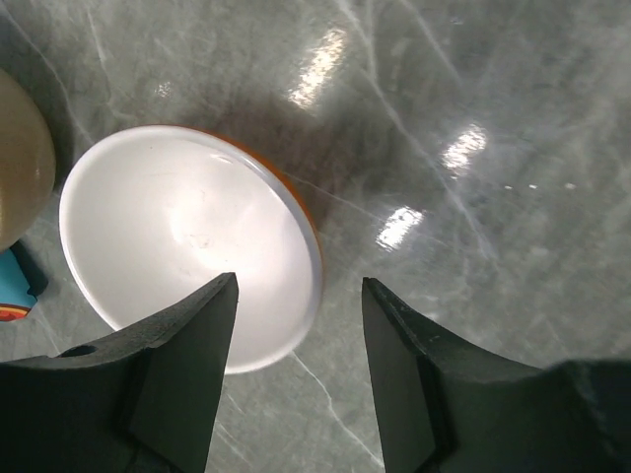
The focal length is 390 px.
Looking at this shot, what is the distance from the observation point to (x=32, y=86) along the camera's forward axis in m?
0.201

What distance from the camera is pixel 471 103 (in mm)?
167

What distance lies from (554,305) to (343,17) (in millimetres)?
177

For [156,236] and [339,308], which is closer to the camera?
[156,236]

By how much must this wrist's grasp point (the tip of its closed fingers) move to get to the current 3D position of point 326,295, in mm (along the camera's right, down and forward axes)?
(13, 15, 75)

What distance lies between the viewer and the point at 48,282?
262 mm

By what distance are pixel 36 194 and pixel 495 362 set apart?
0.698 feet

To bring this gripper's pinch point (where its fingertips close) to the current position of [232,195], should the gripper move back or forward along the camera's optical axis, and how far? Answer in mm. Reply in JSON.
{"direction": "forward", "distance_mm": 46}

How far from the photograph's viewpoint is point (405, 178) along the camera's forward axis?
0.187 metres

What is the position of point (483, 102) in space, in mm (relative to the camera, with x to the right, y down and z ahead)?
(74, -59, 166)

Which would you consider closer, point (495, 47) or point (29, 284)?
point (495, 47)

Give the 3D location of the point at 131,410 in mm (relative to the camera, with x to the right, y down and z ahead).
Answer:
(-31, 29, 64)

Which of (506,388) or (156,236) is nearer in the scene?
(506,388)

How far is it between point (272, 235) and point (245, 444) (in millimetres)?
194

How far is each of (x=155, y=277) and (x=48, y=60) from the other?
12.2cm

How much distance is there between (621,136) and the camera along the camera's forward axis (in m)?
0.162

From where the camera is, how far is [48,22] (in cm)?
18.5

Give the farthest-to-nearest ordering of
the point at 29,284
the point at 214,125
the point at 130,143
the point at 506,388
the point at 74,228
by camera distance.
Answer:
the point at 29,284
the point at 214,125
the point at 74,228
the point at 130,143
the point at 506,388

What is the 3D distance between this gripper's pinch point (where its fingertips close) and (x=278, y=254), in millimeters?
54

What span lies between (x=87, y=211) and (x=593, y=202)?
0.229 m

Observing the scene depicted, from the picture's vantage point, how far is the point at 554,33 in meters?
0.151

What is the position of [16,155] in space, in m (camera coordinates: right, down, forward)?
(-0.133, -0.037, 0.170)

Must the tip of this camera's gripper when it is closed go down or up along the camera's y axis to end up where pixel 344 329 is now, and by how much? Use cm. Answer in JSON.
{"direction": "down", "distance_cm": 3.7}

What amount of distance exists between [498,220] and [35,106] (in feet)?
0.771

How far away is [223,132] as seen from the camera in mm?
193

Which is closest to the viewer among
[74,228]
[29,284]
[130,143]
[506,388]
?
[506,388]

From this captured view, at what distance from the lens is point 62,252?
0.813 feet
